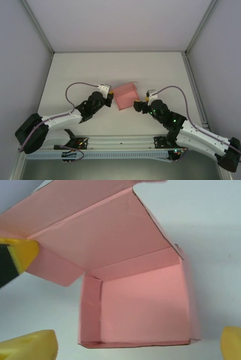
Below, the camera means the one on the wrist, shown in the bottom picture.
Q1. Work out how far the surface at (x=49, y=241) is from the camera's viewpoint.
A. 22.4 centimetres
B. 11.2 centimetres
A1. A.

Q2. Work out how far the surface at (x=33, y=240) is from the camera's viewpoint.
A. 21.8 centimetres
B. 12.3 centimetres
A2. A.

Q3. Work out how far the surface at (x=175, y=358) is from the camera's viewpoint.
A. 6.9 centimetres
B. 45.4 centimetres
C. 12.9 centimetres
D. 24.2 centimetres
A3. D.

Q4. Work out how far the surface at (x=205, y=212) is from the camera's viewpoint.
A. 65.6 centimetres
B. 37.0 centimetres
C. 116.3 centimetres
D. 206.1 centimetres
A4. B.

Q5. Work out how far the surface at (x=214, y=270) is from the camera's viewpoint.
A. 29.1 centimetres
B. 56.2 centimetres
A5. A.

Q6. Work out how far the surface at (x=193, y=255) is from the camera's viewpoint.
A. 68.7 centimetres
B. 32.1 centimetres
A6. B.

